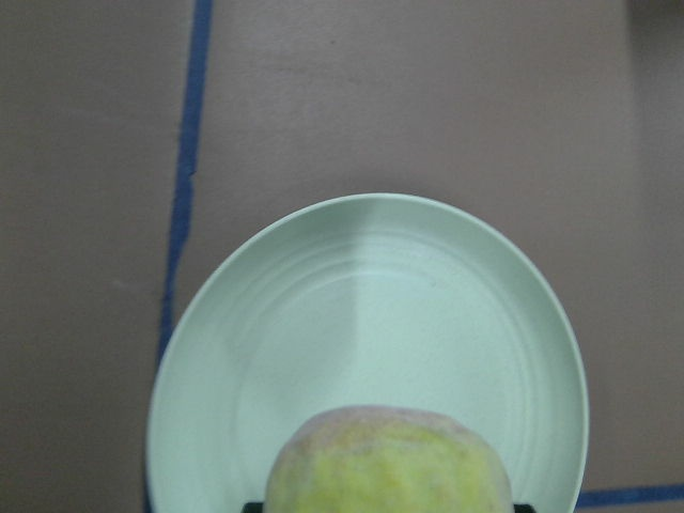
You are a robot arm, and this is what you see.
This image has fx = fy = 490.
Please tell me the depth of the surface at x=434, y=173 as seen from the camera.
Somewhere near 11.8 in.
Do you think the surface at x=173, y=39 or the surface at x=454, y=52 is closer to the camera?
The surface at x=173, y=39 is in front.
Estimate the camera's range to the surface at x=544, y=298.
The surface at x=544, y=298 sits about 10.8 in away.
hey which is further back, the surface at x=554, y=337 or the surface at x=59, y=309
the surface at x=554, y=337
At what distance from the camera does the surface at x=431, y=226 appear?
10.6 in, roughly.
